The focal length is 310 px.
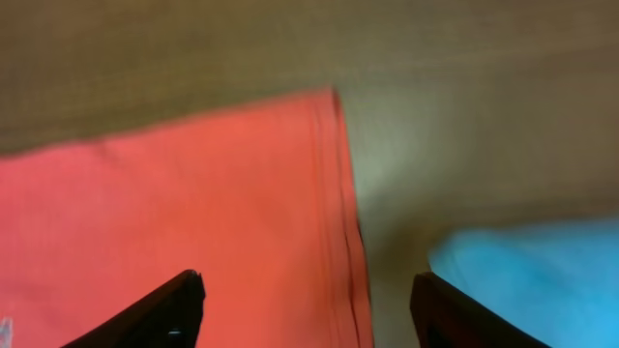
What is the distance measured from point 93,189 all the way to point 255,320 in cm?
18.6

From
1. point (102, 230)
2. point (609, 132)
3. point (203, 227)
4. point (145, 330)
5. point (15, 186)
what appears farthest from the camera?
point (15, 186)

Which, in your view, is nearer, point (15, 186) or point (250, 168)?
point (250, 168)

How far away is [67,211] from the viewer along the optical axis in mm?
284

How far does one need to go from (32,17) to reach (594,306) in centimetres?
51.3

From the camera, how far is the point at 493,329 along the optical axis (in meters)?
0.059

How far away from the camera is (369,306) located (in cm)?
21.4

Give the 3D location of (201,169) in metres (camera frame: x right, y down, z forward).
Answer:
(-0.085, -0.002, 0.253)

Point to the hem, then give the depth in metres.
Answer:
(338, 194), 0.225 metres

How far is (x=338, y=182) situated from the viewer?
22.6 cm

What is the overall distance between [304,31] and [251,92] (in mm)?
61

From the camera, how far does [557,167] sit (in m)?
0.193

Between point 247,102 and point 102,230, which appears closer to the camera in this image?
point 247,102

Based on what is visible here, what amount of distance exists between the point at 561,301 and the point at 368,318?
11.5cm

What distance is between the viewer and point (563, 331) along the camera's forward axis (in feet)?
0.594

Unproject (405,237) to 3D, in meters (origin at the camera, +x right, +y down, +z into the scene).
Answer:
(0.067, 0.044, 0.212)

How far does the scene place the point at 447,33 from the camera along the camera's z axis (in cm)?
21.4

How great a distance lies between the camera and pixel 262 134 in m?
0.243
